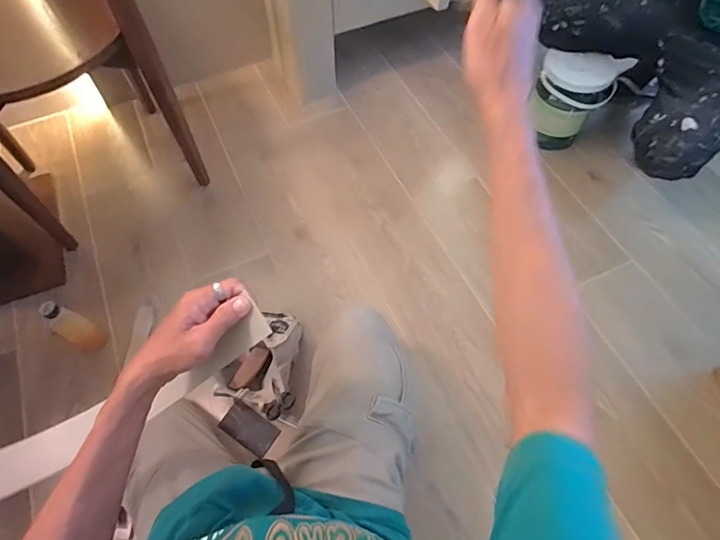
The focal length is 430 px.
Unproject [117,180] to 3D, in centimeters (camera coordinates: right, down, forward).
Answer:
(-74.9, -27.3, 129.3)

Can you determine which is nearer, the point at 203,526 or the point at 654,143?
the point at 203,526

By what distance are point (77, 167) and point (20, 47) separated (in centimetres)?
37.8

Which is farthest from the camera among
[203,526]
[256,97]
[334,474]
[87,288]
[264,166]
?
[256,97]

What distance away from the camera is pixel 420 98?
1.48 meters

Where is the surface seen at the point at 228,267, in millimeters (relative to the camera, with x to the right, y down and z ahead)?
(-338, -4, 1074)

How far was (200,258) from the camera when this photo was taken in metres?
1.10

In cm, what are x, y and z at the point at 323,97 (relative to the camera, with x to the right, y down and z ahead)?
(-12.4, -56.4, 141.5)

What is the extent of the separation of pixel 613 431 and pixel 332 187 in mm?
903

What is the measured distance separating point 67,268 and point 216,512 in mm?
905

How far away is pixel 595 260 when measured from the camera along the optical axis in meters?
1.14

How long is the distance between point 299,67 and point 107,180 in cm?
68.7

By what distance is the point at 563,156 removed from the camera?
1.28m

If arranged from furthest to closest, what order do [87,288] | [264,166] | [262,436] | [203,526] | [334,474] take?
[264,166] > [87,288] > [262,436] > [334,474] > [203,526]

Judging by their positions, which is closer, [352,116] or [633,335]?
[633,335]

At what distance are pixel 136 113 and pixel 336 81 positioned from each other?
67.1cm

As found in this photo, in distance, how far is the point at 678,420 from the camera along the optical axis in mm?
1070

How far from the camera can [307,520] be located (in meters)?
0.45

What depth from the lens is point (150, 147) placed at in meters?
1.34

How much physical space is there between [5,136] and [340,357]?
1361 mm

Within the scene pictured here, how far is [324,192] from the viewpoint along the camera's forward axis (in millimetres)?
1210

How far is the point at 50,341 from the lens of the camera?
989 mm
